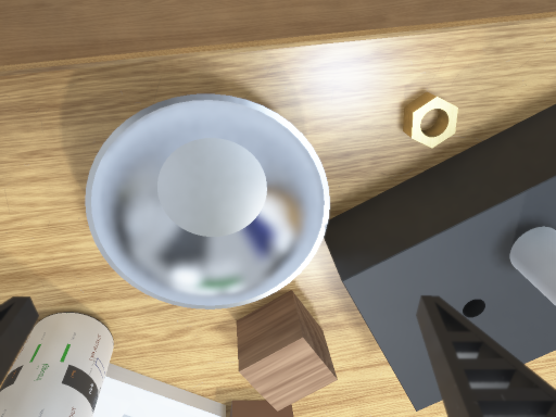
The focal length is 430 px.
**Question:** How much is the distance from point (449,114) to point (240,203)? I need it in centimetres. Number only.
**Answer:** 13.0

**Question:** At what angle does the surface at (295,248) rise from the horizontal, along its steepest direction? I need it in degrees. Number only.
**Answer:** 56

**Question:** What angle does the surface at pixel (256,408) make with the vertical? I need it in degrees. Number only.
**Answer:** 0

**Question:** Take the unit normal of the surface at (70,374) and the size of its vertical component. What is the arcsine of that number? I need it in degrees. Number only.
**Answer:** 0

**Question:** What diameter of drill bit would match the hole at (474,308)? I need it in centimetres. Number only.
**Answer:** 1.4

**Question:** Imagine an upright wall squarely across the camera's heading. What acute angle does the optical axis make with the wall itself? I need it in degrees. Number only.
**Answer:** 28

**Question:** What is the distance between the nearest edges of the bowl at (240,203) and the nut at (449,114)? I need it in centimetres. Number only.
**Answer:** 5.8

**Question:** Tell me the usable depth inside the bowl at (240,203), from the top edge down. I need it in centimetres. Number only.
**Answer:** 3.2

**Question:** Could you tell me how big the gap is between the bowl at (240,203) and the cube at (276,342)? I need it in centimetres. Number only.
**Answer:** 3.1

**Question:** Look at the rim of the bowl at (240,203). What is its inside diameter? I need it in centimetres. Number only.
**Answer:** 12.1

